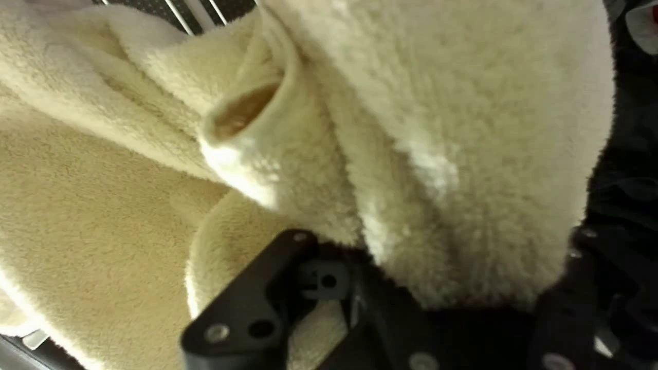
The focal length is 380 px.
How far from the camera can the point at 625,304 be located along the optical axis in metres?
0.098

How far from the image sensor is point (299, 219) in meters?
0.116

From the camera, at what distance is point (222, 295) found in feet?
0.320

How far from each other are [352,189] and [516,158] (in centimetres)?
4.2

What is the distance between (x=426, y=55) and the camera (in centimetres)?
8.4

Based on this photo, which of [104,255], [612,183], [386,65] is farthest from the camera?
[612,183]

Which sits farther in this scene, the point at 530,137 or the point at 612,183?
the point at 612,183

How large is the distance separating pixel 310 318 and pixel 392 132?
0.214 ft

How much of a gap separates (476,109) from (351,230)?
0.049 metres

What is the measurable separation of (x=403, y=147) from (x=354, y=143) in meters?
0.013

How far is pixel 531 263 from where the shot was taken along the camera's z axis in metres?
0.093

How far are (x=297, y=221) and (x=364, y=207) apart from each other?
27mm

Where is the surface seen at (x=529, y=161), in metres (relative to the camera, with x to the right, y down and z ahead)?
(0.046, -0.006, 0.088)

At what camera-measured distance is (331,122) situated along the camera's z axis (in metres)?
0.102

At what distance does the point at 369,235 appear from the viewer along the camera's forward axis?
0.333 feet

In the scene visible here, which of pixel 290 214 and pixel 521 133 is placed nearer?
pixel 521 133

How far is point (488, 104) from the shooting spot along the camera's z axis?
0.279 ft

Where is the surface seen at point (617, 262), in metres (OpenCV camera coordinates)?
(0.081, 0.022, 0.107)

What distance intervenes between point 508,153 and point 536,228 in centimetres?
2.0

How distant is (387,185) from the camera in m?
0.096

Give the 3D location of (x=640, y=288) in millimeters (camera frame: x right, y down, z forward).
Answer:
(81, 27, 99)

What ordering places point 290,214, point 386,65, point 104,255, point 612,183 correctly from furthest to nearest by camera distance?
1. point 612,183
2. point 104,255
3. point 290,214
4. point 386,65
